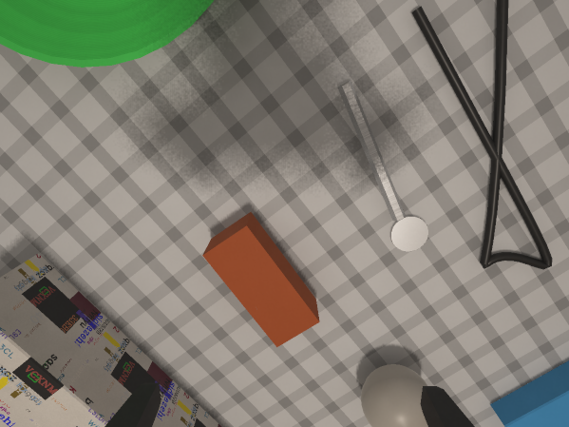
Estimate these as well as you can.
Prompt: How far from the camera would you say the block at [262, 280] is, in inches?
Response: ~7.7 in

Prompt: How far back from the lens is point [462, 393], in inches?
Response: ~9.7 in

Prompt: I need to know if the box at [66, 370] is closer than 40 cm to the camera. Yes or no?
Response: yes

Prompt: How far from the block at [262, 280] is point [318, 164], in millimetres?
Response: ~66 mm

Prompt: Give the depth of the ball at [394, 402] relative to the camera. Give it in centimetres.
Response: ~20.5 cm

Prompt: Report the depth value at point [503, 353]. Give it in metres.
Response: ~0.237 m

